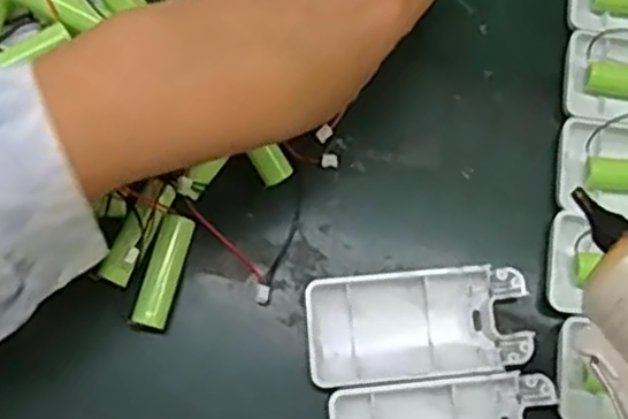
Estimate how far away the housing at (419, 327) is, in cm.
34.4
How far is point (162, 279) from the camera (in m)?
0.343
